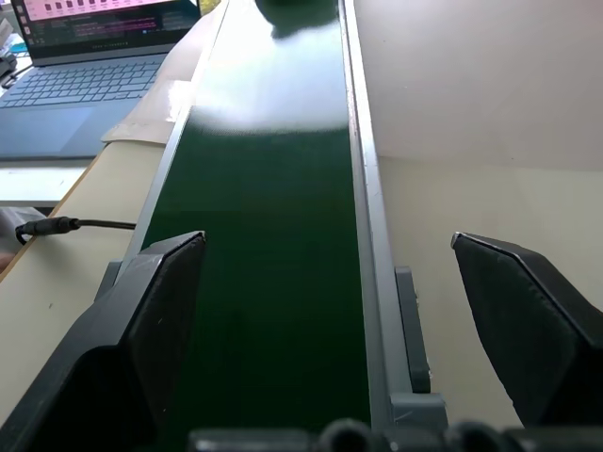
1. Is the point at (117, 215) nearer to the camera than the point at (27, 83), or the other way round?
point at (117, 215)
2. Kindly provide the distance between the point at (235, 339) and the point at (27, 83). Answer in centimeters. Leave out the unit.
60.4
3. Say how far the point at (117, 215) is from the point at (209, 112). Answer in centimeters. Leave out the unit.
8.1
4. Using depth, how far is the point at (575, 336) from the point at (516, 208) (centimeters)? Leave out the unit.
12.0
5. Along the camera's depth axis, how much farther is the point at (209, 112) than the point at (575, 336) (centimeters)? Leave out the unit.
13.0
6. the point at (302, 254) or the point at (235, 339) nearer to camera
point at (235, 339)
